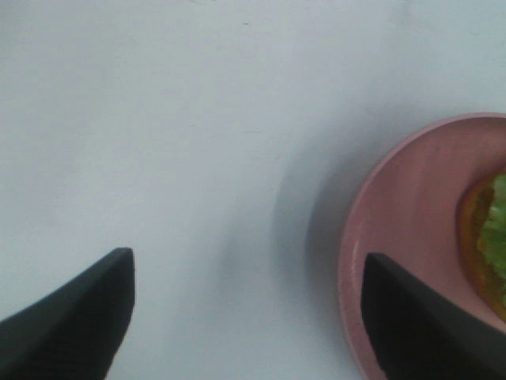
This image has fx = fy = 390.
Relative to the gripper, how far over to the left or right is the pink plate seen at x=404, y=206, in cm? Approximately 10.0 centimetres to the right.
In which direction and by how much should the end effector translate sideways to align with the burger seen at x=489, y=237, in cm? Roughly 13.4 centimetres to the right.
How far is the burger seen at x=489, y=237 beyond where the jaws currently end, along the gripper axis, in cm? Something like 9.2 centimetres.
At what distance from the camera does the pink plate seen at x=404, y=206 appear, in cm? It's roughly 25.6 centimetres from the lens.
